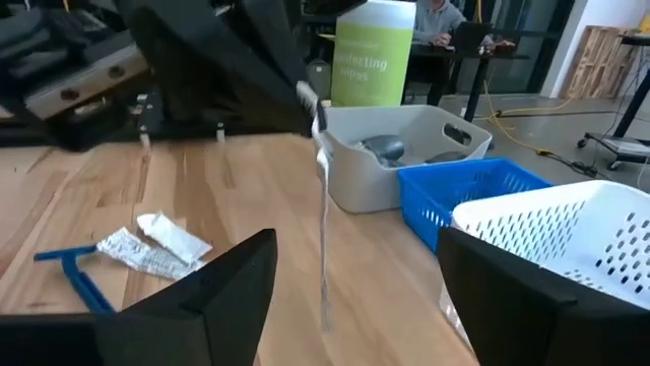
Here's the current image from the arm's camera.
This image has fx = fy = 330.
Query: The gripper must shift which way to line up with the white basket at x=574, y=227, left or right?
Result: Hmm, right.
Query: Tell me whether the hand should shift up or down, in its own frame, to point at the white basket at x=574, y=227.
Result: Shift down.
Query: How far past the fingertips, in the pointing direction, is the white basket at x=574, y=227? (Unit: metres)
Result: 0.174 m ahead.
